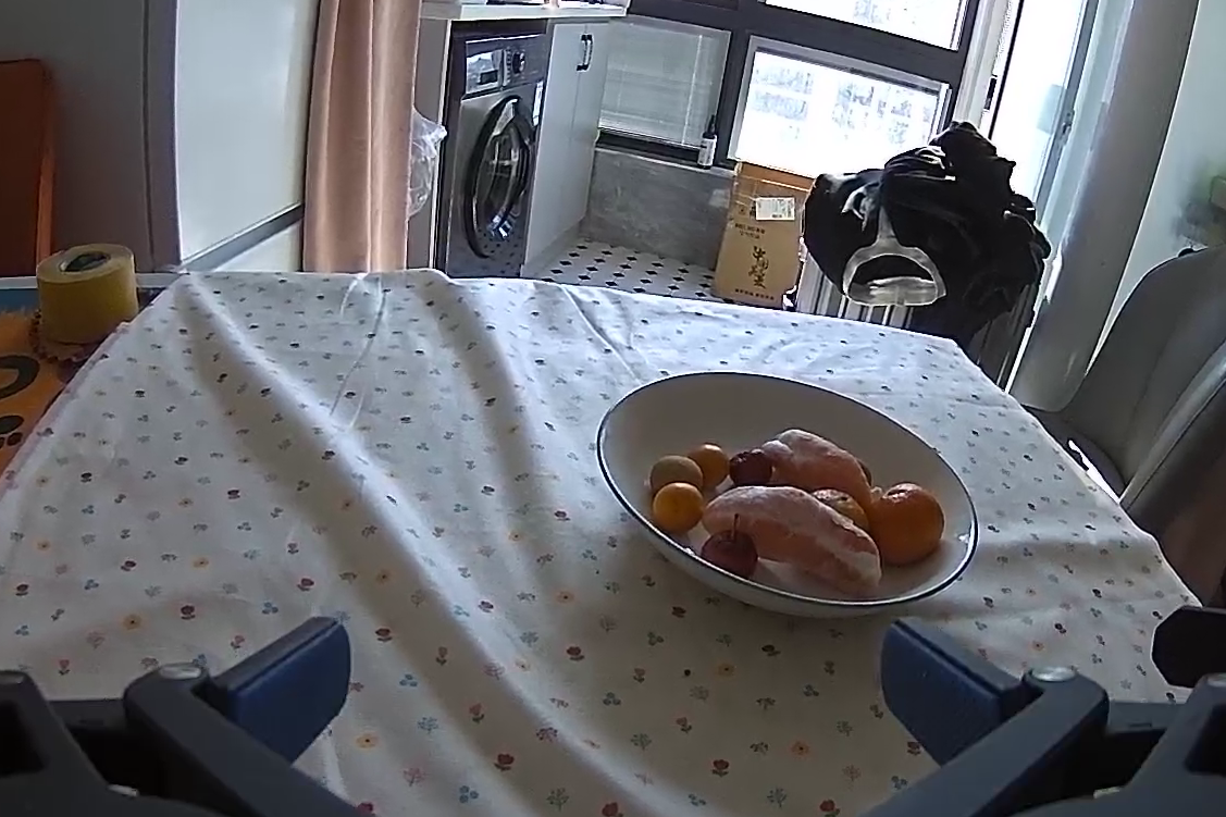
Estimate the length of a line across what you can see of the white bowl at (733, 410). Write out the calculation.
Physical size ≈ 20.5 cm
Opposite edges: (599, 433), (970, 557)
Size in the image = √((970 − 599)² + (557 − 433)²) = 391 px
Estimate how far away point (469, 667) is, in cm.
32.1
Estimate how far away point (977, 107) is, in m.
2.464
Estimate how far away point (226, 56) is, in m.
0.955
